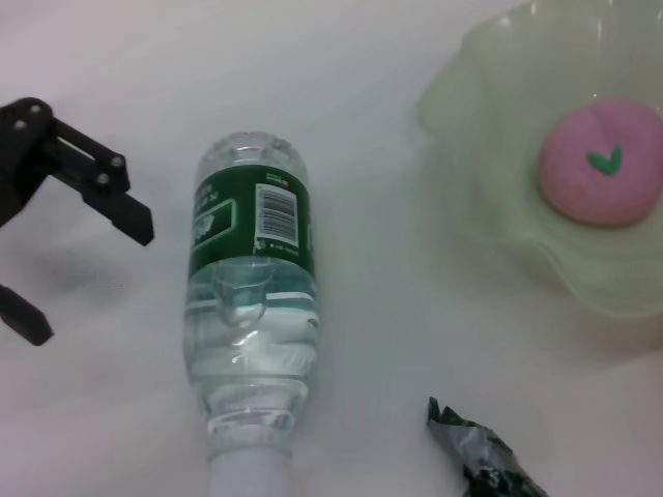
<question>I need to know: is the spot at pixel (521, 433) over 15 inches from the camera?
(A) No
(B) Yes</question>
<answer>A</answer>
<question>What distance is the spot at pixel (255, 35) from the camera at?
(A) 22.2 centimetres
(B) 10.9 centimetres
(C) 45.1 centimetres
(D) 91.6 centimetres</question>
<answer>C</answer>
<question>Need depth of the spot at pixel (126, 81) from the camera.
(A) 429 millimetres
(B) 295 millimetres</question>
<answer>A</answer>
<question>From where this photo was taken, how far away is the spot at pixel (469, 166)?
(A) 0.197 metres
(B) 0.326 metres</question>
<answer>B</answer>
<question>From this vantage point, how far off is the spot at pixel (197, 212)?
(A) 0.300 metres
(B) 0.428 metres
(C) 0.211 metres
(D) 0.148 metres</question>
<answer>A</answer>
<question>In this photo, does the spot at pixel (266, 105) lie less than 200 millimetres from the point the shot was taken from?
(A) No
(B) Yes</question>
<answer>A</answer>
